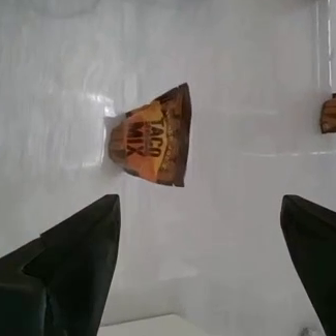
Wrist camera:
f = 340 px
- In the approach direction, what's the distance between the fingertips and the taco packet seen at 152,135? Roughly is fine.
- Still 18 cm.
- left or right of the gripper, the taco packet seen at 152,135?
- From what I can see, left.
